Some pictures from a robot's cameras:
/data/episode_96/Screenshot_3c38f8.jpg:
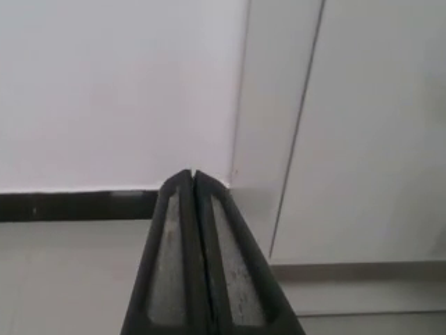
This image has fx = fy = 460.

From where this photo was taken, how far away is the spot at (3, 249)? 70.4 cm
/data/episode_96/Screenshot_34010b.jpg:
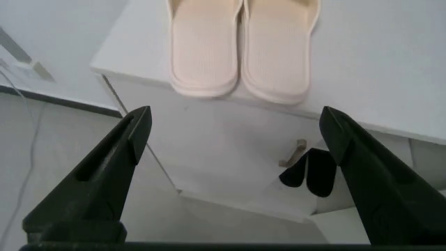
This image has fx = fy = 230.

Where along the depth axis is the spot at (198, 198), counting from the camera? 82.4 cm
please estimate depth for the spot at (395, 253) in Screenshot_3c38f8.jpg 63.4 cm
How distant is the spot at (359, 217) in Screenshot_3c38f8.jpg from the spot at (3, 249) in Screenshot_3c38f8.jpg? 55.1 cm
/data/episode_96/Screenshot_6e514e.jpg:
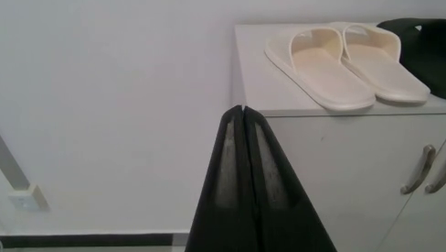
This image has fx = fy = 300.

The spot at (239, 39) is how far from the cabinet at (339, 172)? 22.8 cm
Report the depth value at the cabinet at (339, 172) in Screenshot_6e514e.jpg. 35.2 cm
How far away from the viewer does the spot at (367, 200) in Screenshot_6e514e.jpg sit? 39.2 cm
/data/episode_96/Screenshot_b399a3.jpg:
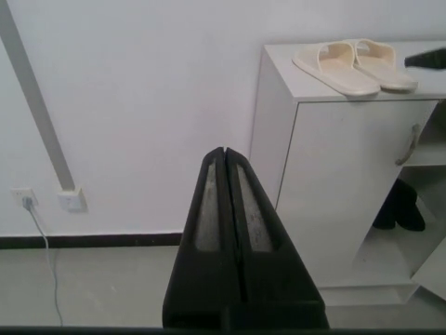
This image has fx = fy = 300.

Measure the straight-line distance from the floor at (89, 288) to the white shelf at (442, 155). 96.0 cm
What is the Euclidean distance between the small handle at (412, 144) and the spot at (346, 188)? 12.8 cm
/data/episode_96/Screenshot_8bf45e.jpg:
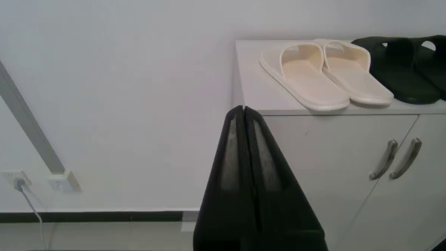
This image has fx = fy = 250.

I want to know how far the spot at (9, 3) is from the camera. 43.2 cm
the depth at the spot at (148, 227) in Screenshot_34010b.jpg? 79.5 cm
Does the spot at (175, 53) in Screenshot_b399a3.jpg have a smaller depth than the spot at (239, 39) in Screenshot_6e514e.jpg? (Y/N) N
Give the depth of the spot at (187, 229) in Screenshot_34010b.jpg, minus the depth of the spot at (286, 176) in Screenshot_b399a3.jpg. 25.5 cm
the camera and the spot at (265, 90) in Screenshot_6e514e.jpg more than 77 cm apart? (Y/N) N
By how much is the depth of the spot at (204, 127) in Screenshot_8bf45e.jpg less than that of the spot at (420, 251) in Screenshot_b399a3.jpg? 16.9 cm
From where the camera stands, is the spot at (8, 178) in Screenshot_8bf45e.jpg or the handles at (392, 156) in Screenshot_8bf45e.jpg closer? The handles at (392, 156) in Screenshot_8bf45e.jpg
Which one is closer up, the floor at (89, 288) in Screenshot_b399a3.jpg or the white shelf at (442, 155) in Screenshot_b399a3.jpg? The white shelf
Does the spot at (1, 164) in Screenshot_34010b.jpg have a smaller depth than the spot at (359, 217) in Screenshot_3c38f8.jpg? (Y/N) N
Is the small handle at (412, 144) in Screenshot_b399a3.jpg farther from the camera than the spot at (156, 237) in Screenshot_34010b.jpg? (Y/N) N
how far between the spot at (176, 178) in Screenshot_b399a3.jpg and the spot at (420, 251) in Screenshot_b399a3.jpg 65.1 cm
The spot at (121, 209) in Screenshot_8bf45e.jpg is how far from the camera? 82.6 cm
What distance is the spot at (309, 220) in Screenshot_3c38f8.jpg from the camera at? 56.9 cm
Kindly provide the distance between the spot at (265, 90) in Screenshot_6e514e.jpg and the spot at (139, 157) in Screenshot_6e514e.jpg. 42.2 cm
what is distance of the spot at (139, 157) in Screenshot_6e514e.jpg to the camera 65.6 cm
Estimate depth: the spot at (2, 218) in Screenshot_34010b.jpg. 79.6 cm
